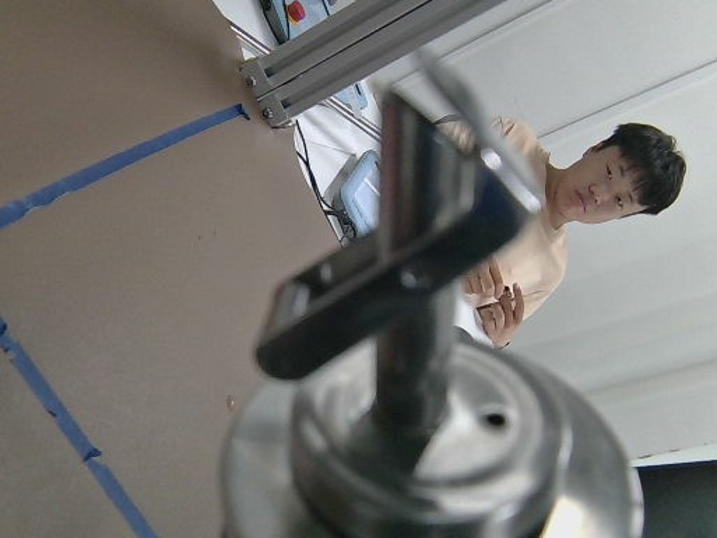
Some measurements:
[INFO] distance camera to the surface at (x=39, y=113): 383 mm
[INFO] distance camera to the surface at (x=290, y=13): 974 mm
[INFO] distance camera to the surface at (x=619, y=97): 2309 mm
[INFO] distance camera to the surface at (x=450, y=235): 113 mm
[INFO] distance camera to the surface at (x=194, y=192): 495 mm
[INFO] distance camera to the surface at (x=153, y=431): 376 mm
